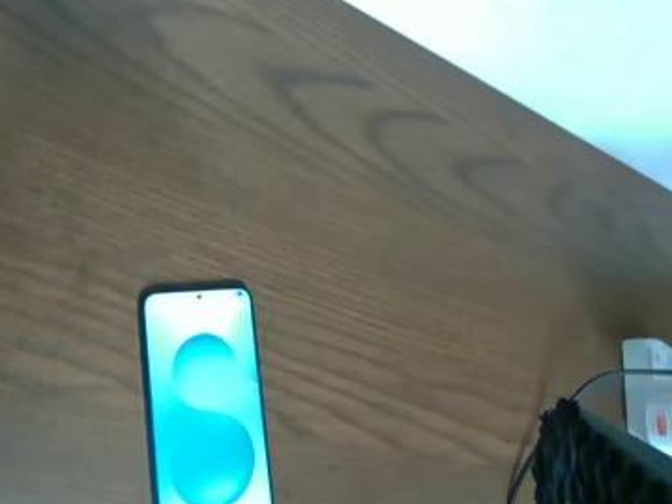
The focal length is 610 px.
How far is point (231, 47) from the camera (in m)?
0.444
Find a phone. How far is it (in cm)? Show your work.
Position in the image: (204, 403)
Opposite edges: (146, 425), (262, 416)
Apparent size = sqrt((262 - 146)^2 + (425 - 416)^2) = 116 px
True size: about 7.3 cm
Distance from the camera = focal length * true size / apparent size = 610 * 7.3 / 116 = 38.4 cm
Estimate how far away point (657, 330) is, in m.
0.668
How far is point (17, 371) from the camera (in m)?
0.323
